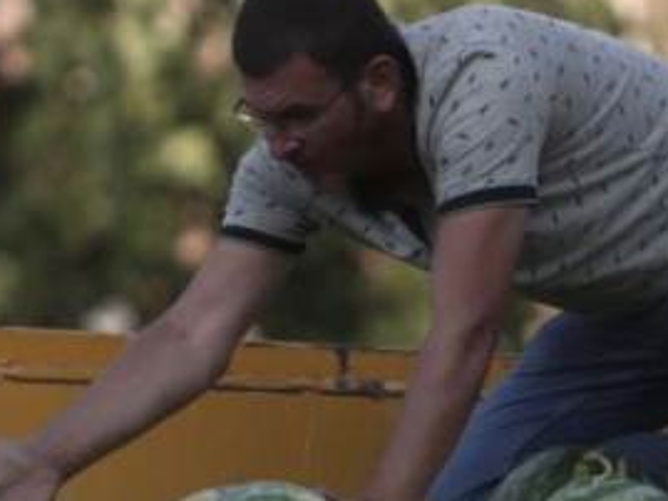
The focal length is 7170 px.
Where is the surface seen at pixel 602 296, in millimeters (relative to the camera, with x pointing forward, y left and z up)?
(11897, -445, -76)

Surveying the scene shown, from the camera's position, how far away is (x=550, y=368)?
12368mm

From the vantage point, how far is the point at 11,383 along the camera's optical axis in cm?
1141

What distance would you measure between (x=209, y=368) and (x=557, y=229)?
2.03ft

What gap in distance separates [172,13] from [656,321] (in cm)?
1306

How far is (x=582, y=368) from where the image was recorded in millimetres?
12339

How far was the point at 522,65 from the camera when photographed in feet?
36.4

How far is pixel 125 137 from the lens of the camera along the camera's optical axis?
2449cm

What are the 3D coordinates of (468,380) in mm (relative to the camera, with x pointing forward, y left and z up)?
(10457, -196, -190)

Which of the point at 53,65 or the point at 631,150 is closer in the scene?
the point at 631,150

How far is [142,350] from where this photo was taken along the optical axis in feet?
36.9

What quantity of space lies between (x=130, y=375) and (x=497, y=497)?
606 mm

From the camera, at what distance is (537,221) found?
37.9 ft

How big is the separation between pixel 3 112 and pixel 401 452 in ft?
50.2

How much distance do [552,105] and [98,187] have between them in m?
13.1

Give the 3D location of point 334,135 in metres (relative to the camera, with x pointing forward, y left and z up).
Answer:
(10.82, 0.00, 0.17)

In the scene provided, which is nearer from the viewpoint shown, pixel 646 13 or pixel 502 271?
pixel 502 271

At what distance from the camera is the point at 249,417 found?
39.0ft

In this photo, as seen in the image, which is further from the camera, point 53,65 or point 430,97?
point 53,65

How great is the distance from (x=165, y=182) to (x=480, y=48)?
44.8 ft

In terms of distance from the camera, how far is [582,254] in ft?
38.3
